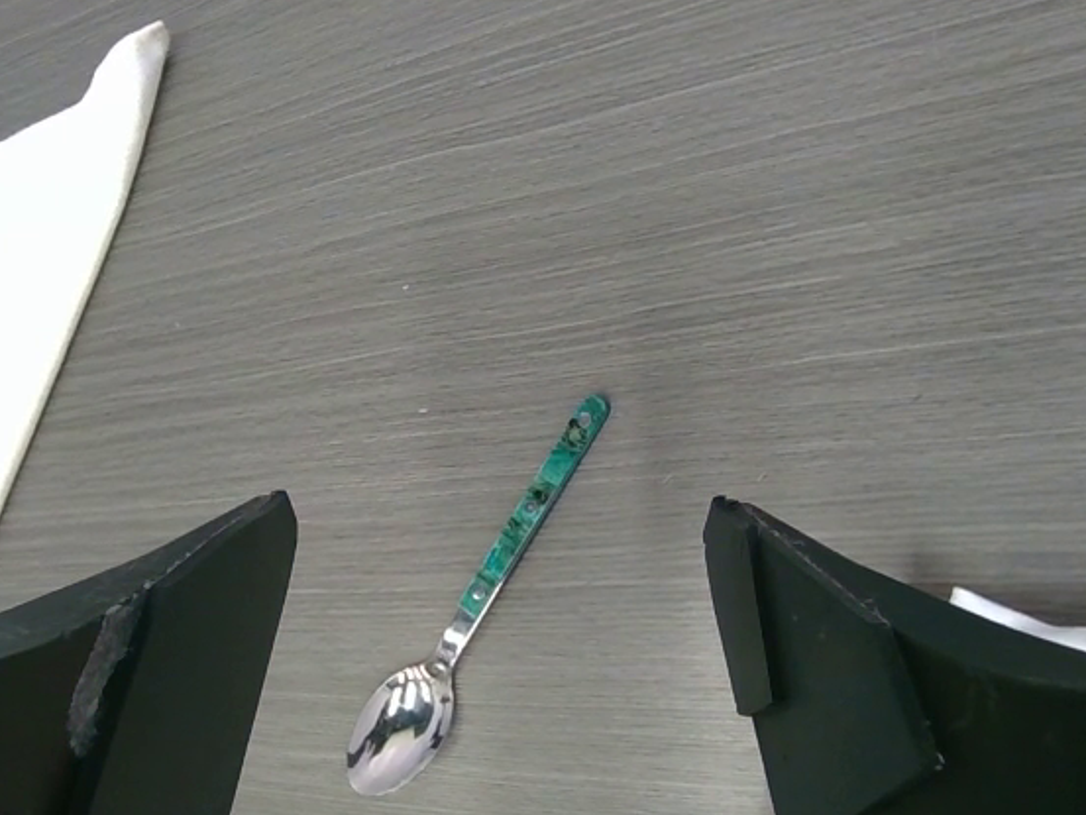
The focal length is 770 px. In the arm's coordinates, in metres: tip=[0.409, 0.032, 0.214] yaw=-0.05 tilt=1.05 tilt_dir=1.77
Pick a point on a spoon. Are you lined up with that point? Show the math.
Spoon: pixel (403, 721)
Where the gripper would land if it went straight down: (687, 522)
Error right in the image ~ -0.125 m
Error up in the image ~ -0.089 m
Image right, in the arm's axes = (cos(yaw), sin(yaw)) = (cos(-0.05), sin(-0.05)) = (0.999, -0.050)
Image up, in the arm's axes = (-sin(yaw), cos(yaw)) = (0.050, 0.999)
Move = error right * image right + error up * image up = -0.125 * (0.999, -0.050) + (-0.089) * (0.050, 0.999) = (-0.129, -0.083) m
Target = tip + move = (0.409, 0.032) + (-0.129, -0.083) = (0.280, -0.051) m
Length of the move = sqrt((-0.129)**2 + (-0.083)**2) = 0.153 m
Lined up (within 0.02 m)? 0.153 >= 0.02, so no
